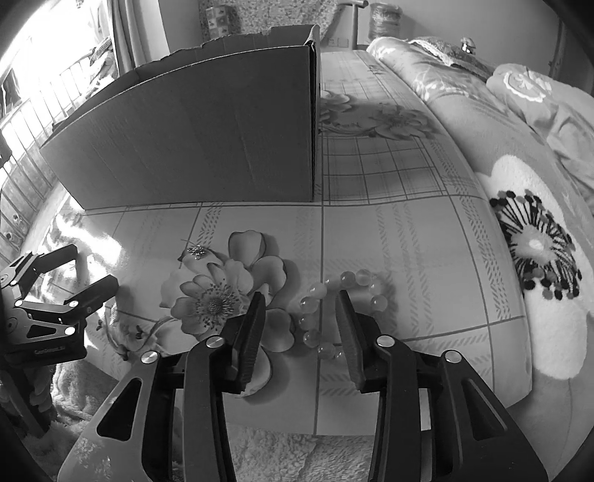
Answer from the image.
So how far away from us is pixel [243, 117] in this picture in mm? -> 121
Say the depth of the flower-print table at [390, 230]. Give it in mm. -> 165
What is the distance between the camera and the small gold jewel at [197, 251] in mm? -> 172
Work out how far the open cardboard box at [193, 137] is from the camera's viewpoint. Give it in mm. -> 132
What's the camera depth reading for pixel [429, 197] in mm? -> 172
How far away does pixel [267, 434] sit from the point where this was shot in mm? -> 104
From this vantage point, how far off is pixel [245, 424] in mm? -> 107
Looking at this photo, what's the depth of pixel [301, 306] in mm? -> 140
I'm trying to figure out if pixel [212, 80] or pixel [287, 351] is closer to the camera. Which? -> pixel [212, 80]
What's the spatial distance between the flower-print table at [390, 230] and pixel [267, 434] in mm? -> 168
